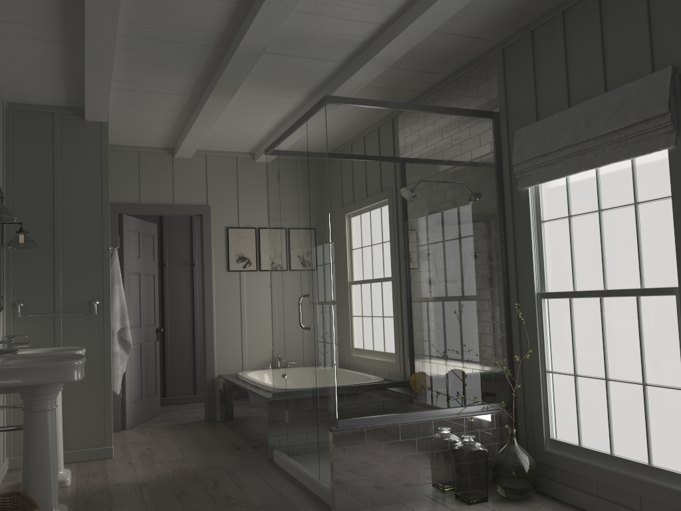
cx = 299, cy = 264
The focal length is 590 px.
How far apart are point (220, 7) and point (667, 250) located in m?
2.57

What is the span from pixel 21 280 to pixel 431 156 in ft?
10.4

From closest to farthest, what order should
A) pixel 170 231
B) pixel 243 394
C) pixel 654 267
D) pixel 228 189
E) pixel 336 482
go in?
1. pixel 654 267
2. pixel 336 482
3. pixel 243 394
4. pixel 228 189
5. pixel 170 231

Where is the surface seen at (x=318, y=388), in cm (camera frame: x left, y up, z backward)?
(-12, -75, -356)

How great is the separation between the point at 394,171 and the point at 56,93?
8.61 feet

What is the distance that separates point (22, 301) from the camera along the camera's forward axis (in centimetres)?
448

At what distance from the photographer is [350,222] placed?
3419 millimetres

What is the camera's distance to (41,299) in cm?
453

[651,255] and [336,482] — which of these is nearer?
[651,255]

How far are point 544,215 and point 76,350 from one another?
10.3ft

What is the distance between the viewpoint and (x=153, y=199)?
5889mm

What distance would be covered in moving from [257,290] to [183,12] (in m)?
3.39

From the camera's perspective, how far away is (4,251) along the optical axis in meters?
4.32

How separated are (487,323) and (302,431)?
1378mm

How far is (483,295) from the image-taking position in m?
3.70

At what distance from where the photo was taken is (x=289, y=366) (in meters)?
4.07

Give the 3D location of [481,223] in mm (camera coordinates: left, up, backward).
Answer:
(-1155, 259, -3735)

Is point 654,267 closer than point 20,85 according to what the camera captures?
Yes

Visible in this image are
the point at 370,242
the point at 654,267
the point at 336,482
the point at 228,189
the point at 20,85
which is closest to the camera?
the point at 654,267

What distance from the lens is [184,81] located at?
4239 mm

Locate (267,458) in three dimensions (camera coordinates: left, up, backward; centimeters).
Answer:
(24, -146, -442)

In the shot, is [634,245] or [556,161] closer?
[634,245]

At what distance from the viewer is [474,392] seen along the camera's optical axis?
11.9ft
